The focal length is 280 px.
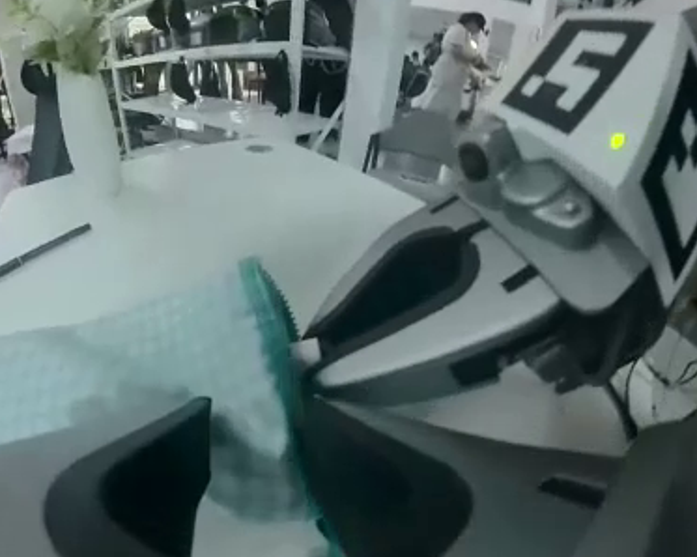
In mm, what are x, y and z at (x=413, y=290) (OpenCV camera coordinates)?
(35, 6, 156)

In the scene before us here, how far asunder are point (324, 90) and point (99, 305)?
1.966 m

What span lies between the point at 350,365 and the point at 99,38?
41.8 cm

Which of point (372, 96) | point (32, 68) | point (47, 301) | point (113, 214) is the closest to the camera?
point (47, 301)

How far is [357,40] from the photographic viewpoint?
123.5 cm

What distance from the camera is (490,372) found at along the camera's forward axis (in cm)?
10.4

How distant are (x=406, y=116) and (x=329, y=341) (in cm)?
176.1

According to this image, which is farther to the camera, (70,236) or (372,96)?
(372,96)

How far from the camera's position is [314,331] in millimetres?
143

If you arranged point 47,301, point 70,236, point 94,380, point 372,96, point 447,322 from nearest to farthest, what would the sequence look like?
point 447,322 → point 94,380 → point 47,301 → point 70,236 → point 372,96

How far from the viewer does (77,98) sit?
0.198m

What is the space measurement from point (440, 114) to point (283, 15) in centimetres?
98.0

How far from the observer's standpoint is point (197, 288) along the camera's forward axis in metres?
0.213

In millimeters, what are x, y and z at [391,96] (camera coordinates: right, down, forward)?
(292, -1001, 1464)

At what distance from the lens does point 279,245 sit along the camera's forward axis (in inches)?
11.38

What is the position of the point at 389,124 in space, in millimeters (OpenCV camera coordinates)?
(282, -899, 1599)

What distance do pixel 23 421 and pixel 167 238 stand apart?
0.221 metres

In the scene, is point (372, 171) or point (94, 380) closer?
point (94, 380)

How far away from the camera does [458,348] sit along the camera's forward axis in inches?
3.85

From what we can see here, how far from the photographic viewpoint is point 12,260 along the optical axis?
158 mm

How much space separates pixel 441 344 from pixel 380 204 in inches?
13.15

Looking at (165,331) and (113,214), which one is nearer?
(165,331)

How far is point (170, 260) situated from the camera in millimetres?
234
